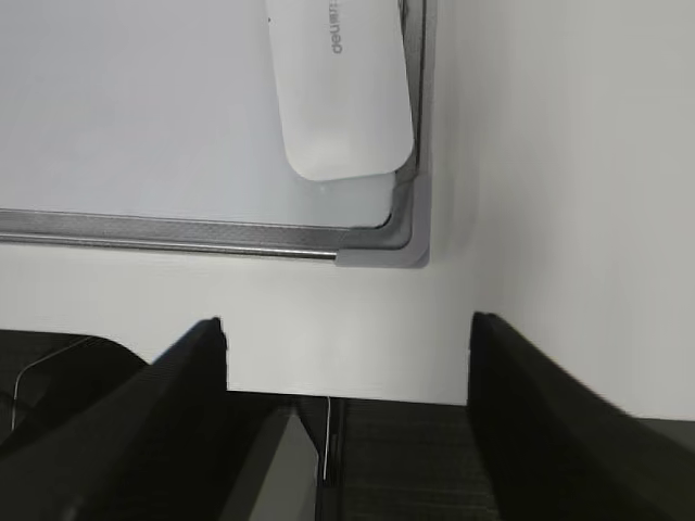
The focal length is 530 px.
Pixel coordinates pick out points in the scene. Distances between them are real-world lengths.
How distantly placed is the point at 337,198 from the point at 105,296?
135 mm

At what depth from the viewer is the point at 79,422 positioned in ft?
0.25

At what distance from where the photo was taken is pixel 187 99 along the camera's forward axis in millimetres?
284

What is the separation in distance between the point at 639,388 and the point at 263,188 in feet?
0.73

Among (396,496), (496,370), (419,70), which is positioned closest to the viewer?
(496,370)

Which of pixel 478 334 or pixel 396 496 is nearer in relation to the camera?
pixel 478 334

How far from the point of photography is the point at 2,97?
0.945ft

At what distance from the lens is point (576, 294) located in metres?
0.28

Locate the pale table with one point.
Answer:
(565, 164)

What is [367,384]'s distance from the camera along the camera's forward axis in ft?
0.93

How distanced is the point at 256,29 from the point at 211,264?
0.13 m

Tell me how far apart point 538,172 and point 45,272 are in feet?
0.88

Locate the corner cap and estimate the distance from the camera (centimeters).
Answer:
(408, 233), 27.1 centimeters

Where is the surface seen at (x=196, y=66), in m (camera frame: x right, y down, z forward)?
(-0.082, -0.092, 0.285)

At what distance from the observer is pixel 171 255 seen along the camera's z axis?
288 millimetres

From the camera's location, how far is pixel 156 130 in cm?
28.4

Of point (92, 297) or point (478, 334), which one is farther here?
point (92, 297)

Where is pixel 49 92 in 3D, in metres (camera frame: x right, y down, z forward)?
(-0.161, -0.079, 0.287)

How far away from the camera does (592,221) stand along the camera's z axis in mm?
281
